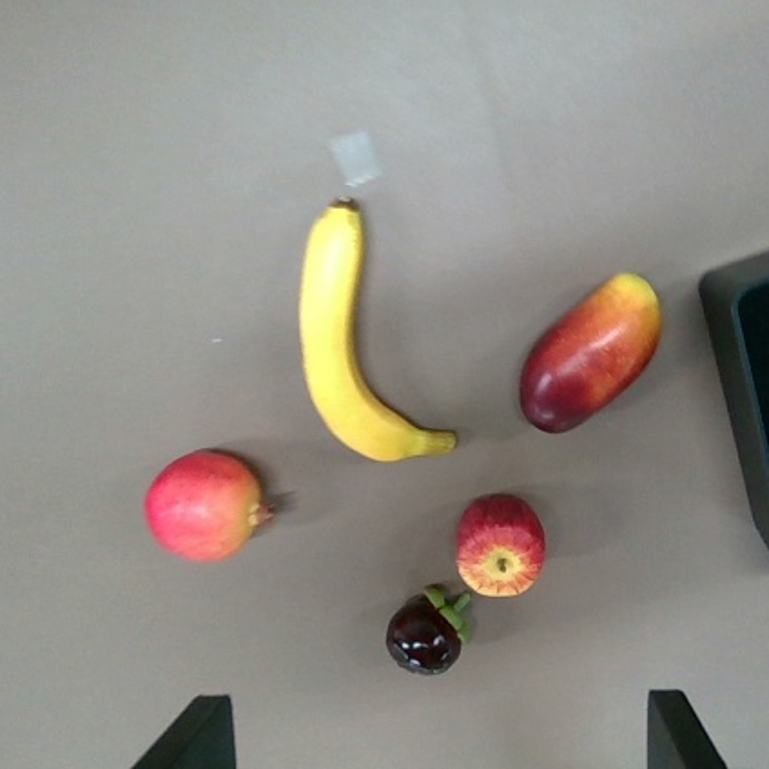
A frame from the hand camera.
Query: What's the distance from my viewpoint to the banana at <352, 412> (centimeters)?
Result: Roughly 49 centimeters
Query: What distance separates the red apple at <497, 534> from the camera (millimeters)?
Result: Roughly 500 millimeters
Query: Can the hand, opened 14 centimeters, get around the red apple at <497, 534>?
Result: Yes
